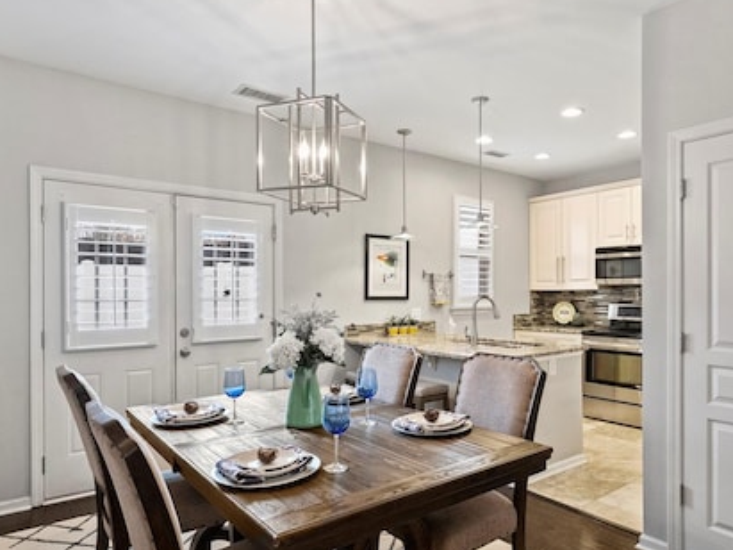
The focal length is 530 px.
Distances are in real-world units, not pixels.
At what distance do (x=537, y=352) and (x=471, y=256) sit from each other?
2.36 meters

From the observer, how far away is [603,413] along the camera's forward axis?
518 centimetres

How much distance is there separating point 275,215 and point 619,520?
10.9 feet

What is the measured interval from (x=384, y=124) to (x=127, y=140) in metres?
1.99

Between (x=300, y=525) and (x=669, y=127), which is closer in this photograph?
(x=300, y=525)

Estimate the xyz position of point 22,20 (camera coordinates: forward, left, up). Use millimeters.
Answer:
(3035, 1800, 1335)

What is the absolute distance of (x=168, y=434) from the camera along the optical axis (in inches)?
86.9

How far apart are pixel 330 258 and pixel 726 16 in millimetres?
3321

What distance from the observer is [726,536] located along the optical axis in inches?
90.4

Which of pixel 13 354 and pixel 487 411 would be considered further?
pixel 13 354

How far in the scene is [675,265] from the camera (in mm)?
2543

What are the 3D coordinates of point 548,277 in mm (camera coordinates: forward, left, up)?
(6217, -2192, -36)

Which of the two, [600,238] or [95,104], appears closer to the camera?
[95,104]

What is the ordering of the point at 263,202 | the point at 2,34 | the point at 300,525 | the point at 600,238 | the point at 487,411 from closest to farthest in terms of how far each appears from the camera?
1. the point at 300,525
2. the point at 487,411
3. the point at 2,34
4. the point at 263,202
5. the point at 600,238

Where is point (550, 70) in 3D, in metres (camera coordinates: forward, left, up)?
(3.45, -1.21, 1.33)

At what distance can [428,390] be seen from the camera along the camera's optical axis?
153 inches

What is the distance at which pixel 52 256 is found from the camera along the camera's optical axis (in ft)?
11.8

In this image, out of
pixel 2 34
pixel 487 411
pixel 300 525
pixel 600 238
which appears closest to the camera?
pixel 300 525

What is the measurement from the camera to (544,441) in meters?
3.69

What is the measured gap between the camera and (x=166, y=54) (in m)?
3.38

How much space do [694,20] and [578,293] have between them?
419 cm

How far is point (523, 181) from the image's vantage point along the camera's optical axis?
6.45 m

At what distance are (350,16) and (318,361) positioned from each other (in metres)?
1.84
